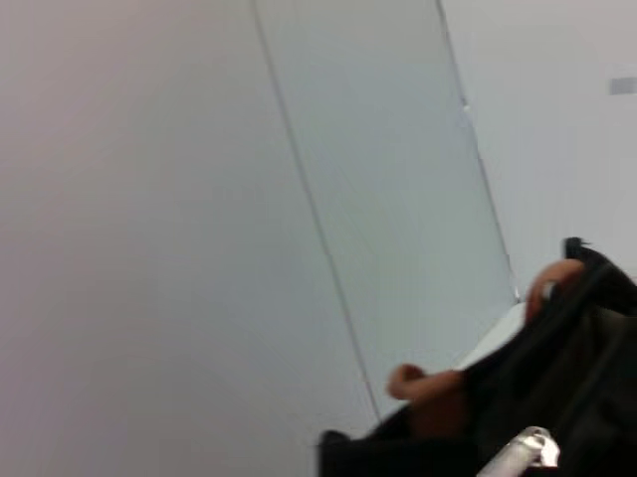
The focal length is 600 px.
Pixel <392, 145> appears at a camera distance of 0.625 m.
Out of pixel <167, 277> and pixel <412, 14>, closest to the camera is pixel <167, 277>.
The depth of pixel <177, 221> is 0.423 m.
Of pixel <42, 64> and pixel <279, 353>, the one farther from the camera is pixel <279, 353>.
The distance from the camera to pixel <355, 39> comes out to 0.589 m.
